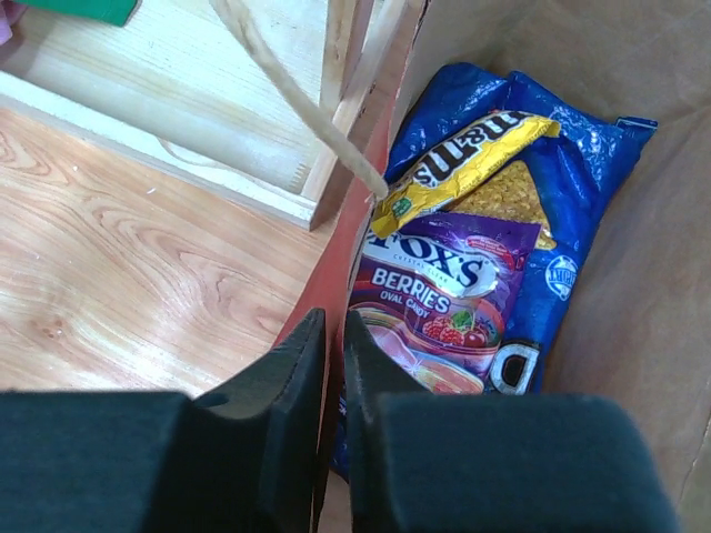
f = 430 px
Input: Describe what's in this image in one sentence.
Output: A dark two-fingered gripper is at the edge of a paper bag holding snack packets, with a wooden tray beside it on a wood-grain surface.
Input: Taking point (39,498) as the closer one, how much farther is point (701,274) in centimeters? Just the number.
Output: 17.3
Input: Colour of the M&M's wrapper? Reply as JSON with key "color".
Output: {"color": "yellow"}
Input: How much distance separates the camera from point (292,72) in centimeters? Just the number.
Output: 37.5
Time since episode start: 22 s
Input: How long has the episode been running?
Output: 22 seconds
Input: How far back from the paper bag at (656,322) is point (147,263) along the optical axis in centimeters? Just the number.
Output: 14.1
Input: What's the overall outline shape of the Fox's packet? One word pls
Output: Rectangular
